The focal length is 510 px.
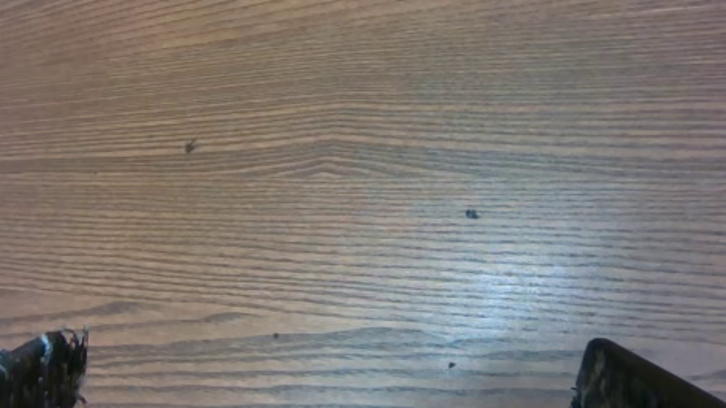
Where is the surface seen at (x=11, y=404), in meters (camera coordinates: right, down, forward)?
(-0.054, 0.031, 0.075)

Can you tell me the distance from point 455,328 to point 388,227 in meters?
0.061

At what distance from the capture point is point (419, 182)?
0.275 meters

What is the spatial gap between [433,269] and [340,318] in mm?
55

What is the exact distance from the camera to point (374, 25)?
1.022ft

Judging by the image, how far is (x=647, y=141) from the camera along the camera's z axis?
0.251 metres

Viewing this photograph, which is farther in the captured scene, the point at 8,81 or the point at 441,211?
the point at 8,81

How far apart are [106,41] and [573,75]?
330 millimetres

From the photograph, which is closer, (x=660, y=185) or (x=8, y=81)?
(x=660, y=185)

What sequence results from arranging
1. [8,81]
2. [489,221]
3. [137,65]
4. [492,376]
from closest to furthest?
[492,376] < [489,221] < [137,65] < [8,81]

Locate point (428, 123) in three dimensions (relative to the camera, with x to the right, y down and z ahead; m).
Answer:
(0.037, -0.046, 0.284)

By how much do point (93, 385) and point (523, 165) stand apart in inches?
10.70

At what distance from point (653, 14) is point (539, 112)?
8.0 centimetres

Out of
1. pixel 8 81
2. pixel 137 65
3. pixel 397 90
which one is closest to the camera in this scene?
pixel 397 90

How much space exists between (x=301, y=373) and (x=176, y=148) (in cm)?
16.5

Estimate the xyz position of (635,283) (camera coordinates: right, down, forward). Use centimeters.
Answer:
(12.3, 3.6, 23.6)

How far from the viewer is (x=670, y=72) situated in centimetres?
25.8

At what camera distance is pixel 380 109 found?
0.293m

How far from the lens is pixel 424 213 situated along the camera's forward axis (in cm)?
26.9

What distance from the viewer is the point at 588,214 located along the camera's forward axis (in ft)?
0.817

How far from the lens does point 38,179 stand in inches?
13.66

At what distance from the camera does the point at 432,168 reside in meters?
0.276

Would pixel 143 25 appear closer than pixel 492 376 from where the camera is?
No
